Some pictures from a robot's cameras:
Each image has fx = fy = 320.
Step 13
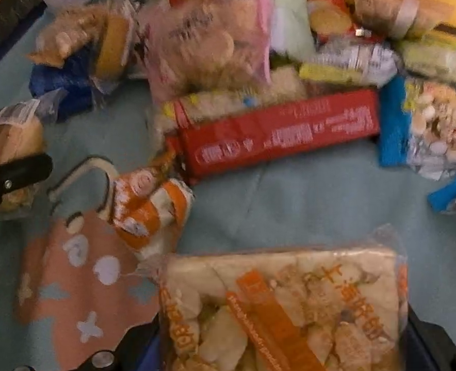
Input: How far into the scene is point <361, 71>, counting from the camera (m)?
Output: 0.160m.
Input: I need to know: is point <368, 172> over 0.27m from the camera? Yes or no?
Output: No.
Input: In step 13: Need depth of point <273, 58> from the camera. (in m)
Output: 0.193m.
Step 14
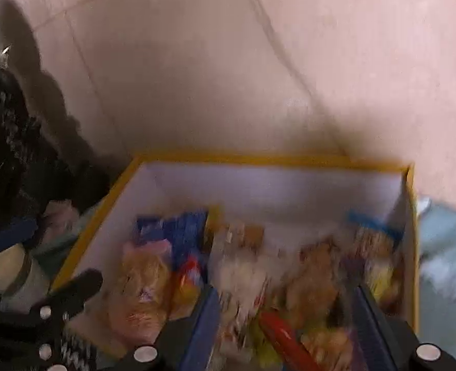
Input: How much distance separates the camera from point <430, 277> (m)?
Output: 0.281m.
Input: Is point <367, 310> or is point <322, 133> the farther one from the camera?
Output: Point <322, 133>.
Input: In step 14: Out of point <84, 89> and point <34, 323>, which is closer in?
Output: Point <34, 323>.
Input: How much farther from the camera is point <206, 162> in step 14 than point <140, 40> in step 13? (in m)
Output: 0.141m.
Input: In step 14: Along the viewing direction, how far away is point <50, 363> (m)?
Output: 0.112m.
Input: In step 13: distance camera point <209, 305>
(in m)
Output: 0.093m.
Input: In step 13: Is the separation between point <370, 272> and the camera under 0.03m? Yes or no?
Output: No.
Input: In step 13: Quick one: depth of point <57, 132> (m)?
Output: 0.252m.
